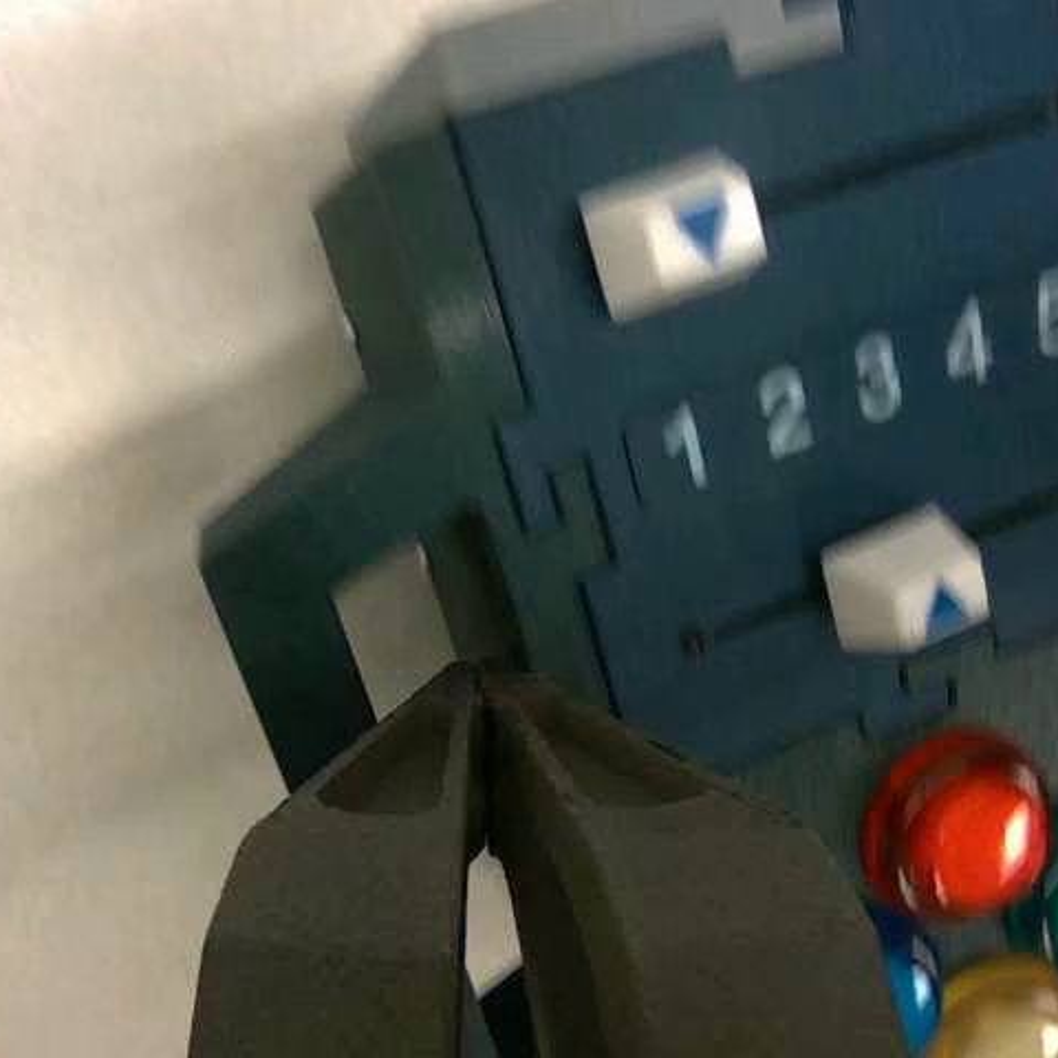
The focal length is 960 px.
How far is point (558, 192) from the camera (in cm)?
12.2
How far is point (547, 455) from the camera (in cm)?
13.0
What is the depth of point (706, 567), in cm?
13.9
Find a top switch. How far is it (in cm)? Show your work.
Position in the image: (671, 221)
Endpoints: (596, 260), (758, 206)
Size in pixels = sqrt((758 - 596)^2 + (260 - 206)^2) = 171 px
Actual size: about 1.9 cm
Distance from the camera = focal length * actual size / size in pixels = 960 * 1.9 / 171 = 10.7 cm
